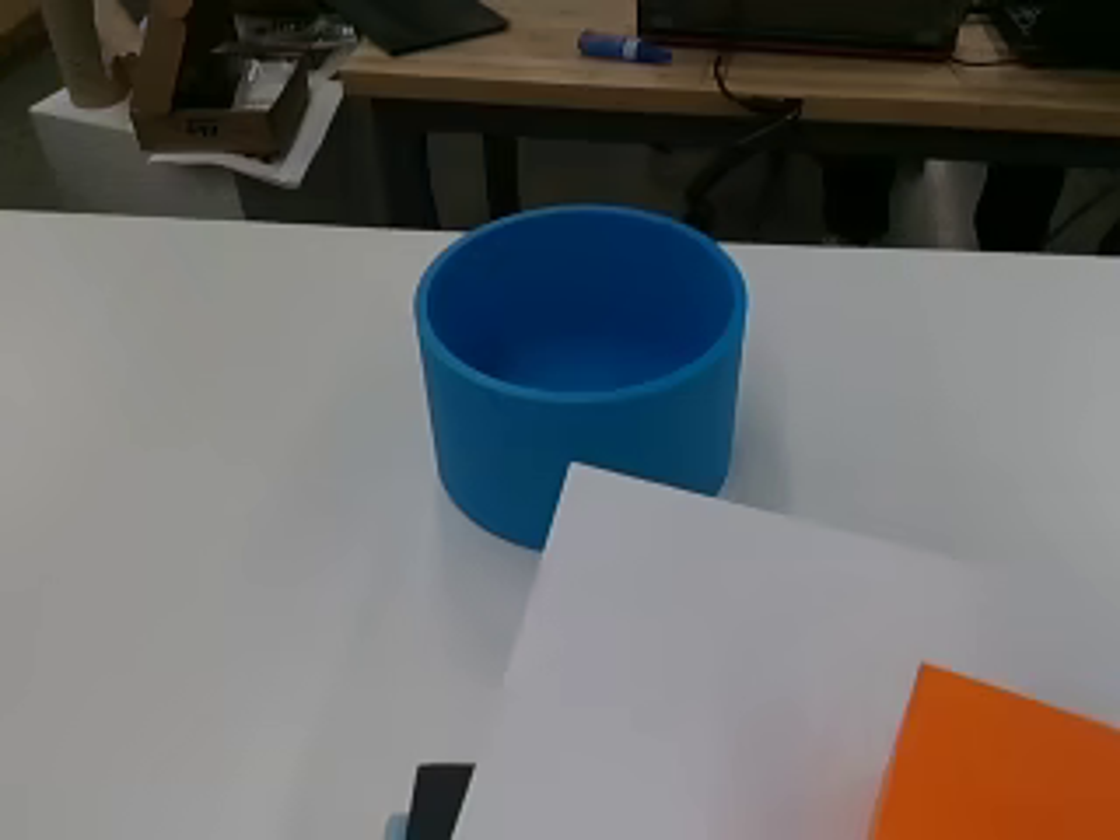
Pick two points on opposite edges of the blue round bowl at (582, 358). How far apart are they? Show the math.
Physical size ≈ 15.1 cm
Opposite edges: (429, 394), (741, 350)
Apparent size = √((741 − 429)² + (394 − 350)²) = 315 px
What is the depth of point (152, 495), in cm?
57.5
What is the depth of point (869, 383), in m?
0.629
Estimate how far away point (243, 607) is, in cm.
51.7
